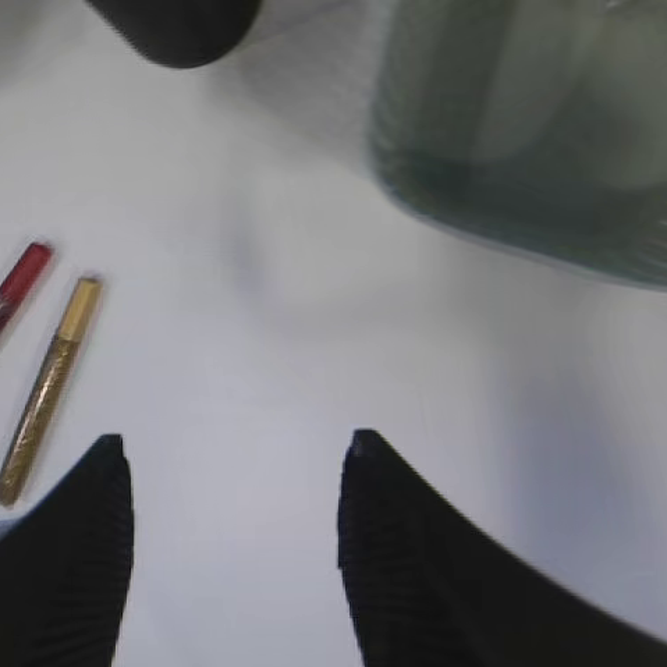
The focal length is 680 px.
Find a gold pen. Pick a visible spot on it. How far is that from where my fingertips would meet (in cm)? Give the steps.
Where the fingertips would meet: at (233, 452), depth ≈ 12.1 cm
Gold pen: at (61, 354), depth ≈ 35.8 cm
Forward = object depth - fingertip depth = 35.8 - 12.1 = 23.7 cm
Right of the fingertips ≈ -9.2 cm
Down from the fingertips ≈ -0.2 cm
Straight-line distance = sqrt(forward^2 + right^2 + down^2) = sqrt(23.7^2 + (-9.2)^2 + (-0.2)^2) = 25.4 cm
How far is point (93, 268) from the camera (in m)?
0.36
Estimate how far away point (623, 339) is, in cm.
31.3
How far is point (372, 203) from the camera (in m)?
0.33
